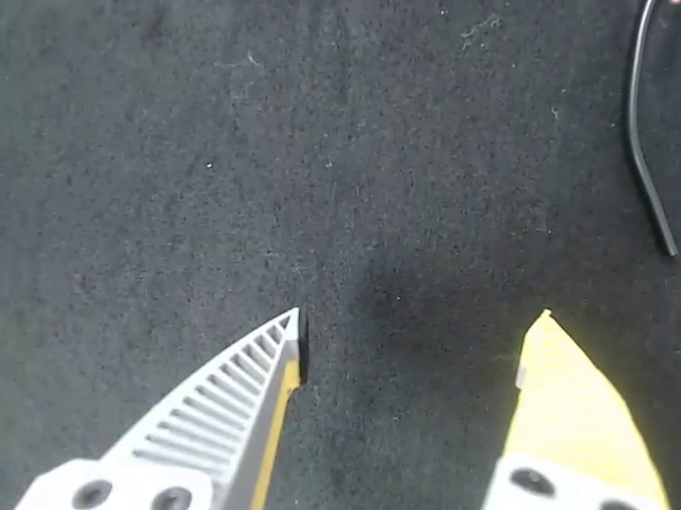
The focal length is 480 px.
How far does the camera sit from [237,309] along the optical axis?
160mm

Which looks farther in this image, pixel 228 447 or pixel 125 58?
pixel 125 58

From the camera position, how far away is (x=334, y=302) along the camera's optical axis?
15.7 cm

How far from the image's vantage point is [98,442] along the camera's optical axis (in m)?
0.163

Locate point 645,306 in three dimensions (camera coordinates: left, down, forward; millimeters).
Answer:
(-98, 18, 150)

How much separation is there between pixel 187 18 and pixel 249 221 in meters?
0.070

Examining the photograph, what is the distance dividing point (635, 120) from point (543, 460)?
0.120m

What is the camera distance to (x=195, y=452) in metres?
0.081

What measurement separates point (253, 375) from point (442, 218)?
8.2cm

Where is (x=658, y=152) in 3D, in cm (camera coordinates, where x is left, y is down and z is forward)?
(-10.2, -3.0, 15.0)

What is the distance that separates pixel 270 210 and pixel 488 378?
88mm

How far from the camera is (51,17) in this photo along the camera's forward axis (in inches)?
6.49

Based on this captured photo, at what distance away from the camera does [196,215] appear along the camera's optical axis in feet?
0.528

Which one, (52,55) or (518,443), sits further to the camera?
(52,55)

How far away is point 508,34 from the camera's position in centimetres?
15.3

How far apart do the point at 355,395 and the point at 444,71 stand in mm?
108

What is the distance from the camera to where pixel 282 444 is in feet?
0.518

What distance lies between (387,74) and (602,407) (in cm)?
11.3

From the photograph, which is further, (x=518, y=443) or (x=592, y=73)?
(x=592, y=73)

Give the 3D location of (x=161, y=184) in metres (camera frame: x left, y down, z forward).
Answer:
(0.056, -0.021, 0.162)

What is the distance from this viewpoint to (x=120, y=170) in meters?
0.163
